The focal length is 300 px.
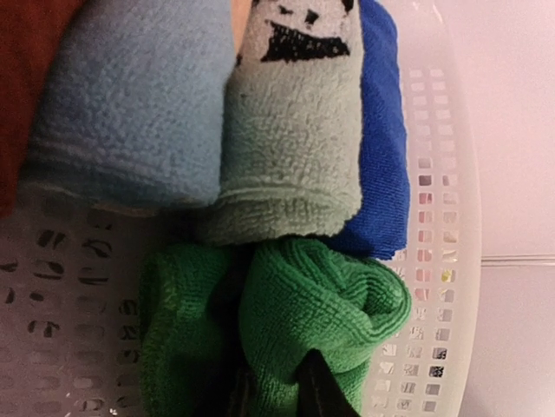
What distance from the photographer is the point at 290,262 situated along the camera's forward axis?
7.5 centimetres

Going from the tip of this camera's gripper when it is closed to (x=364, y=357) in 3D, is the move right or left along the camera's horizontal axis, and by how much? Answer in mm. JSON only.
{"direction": "right", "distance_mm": 29}

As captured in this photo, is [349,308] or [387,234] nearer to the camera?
[349,308]

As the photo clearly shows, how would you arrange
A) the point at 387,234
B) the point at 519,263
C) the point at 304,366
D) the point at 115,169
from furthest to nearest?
1. the point at 519,263
2. the point at 387,234
3. the point at 304,366
4. the point at 115,169

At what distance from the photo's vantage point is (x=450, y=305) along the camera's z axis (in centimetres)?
13.3

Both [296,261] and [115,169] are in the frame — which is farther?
[296,261]

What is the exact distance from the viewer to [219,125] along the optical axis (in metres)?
0.070

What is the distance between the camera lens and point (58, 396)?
0.221ft

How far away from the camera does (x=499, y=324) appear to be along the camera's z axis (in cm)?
71.9

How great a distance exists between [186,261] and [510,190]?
0.580 metres

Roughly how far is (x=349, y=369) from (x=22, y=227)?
11.3 cm

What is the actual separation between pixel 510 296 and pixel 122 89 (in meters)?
1.106

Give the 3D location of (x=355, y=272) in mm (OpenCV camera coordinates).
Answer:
(24, 20, 84)

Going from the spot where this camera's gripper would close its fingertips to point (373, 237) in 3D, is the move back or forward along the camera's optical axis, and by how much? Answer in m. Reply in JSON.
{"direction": "forward", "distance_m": 0.018}

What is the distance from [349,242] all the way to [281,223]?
0.041 meters

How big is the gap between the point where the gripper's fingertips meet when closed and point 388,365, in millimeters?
84

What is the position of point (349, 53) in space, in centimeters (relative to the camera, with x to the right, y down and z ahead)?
(2.6, -5.2, 9.1)

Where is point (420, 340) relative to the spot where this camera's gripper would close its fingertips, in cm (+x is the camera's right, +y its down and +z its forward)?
(7.8, 2.2, 4.1)

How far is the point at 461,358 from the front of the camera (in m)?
0.123

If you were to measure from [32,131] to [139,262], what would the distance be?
7.1cm

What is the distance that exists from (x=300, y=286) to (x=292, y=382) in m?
0.027

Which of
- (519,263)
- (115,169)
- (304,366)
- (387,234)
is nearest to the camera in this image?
(115,169)

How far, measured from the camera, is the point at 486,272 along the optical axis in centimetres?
81.9

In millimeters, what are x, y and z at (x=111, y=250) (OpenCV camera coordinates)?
(-57, 16, 92)

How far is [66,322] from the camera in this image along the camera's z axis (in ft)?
0.248

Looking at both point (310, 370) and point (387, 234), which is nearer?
point (310, 370)

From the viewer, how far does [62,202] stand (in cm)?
7.9
